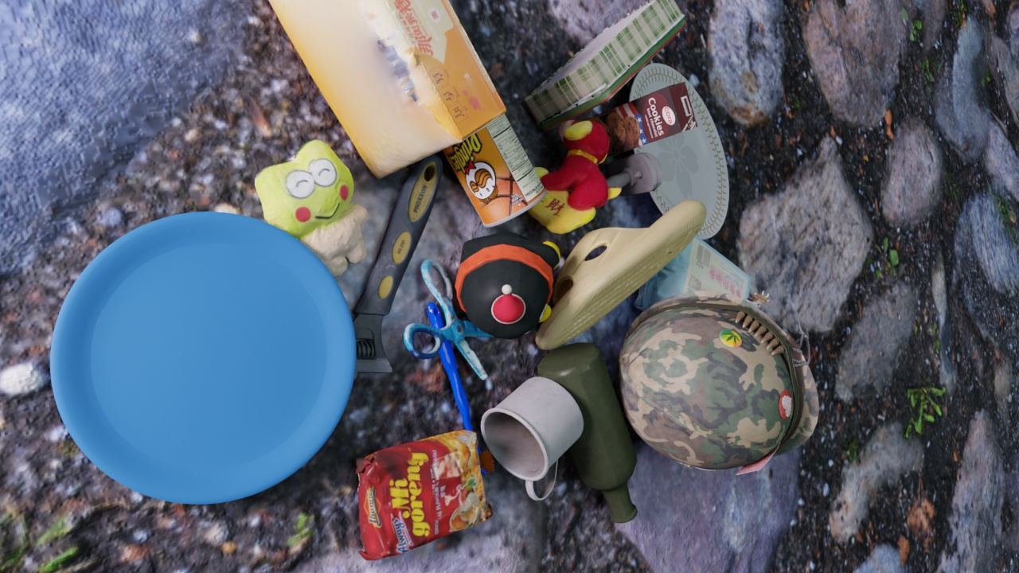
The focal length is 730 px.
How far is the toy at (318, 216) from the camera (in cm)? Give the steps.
Endpoints: (270, 166), (344, 272)
Physical span ≈ 11.3 cm
Span in the image = √((344 − 270)² + (272 − 166)²) = 129 px
Distance = focal length × physical span ÷ span in the image = 730 × 11.3 ÷ 129 = 63.9 cm
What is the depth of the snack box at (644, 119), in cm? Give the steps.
Endpoints: (592, 120), (686, 87)
Physical span ≈ 11.5 cm
Span in the image = √((686 − 592)² + (120 − 87)²) = 100 px
Distance = focal length × physical span ÷ span in the image = 730 × 11.5 ÷ 100 = 84.0 cm
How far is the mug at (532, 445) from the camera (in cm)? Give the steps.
Endpoints: (483, 413), (553, 488)
Physical span ≈ 10.4 cm
Span in the image = √((553 − 483)² + (488 − 413)²) = 103 px
Distance = focal length × physical span ÷ span in the image = 730 × 10.4 ÷ 103 = 73.7 cm
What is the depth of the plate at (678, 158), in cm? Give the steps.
Endpoints: (659, 63), (704, 239)
Physical span ≈ 24.3 cm
Span in the image = √((704 − 659)² + (239 − 63)²) = 182 px
Distance = focal length × physical span ÷ span in the image = 730 × 24.3 ÷ 182 = 97.5 cm
